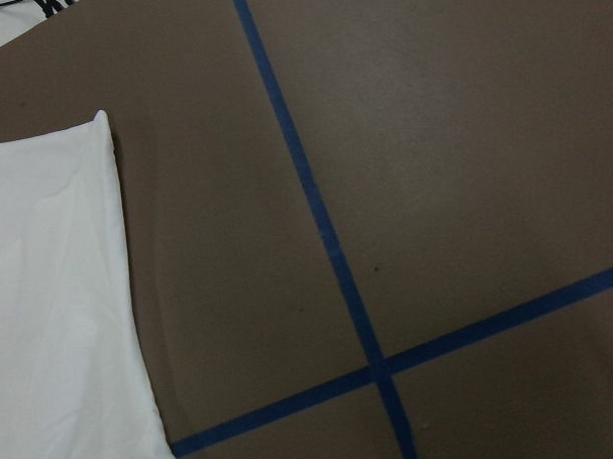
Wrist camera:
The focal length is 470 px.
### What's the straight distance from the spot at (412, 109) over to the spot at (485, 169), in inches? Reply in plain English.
The spot at (412, 109) and the spot at (485, 169) are 2.6 in apart.

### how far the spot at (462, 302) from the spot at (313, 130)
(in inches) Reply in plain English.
The real-world distance between the spot at (462, 302) and the spot at (313, 130) is approximately 6.1 in.

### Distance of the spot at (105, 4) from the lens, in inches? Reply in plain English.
Judging by eye, the spot at (105, 4) is 16.8 in from the camera.

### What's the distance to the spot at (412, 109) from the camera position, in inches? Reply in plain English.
From the lens, the spot at (412, 109) is about 12.5 in away.

